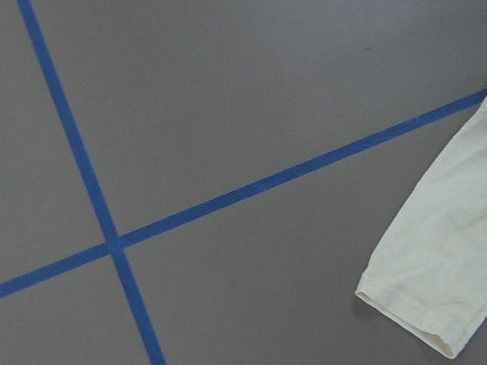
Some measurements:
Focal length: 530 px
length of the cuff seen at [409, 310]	94 mm.
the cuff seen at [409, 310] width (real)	23 mm.
